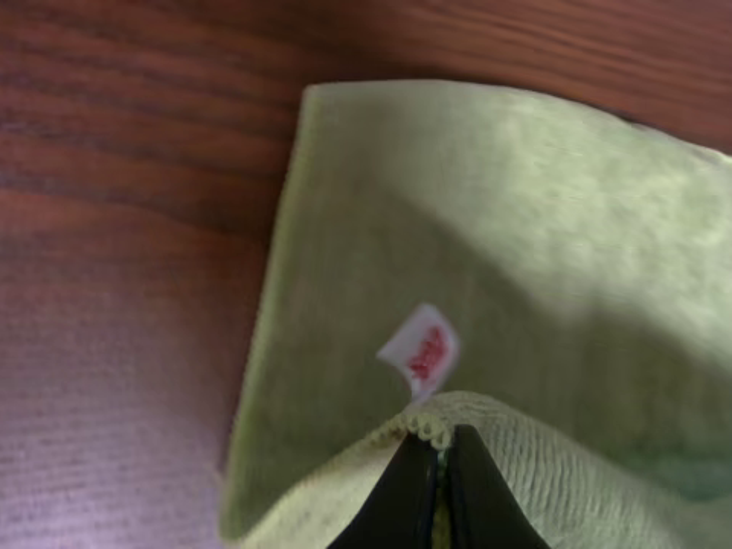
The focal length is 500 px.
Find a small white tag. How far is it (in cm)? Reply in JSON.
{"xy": [421, 349], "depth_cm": 18.0}
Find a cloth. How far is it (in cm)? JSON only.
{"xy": [638, 264], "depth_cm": 22.4}
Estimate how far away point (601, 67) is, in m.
0.22
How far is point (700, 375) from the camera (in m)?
0.24
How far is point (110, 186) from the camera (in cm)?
14.4
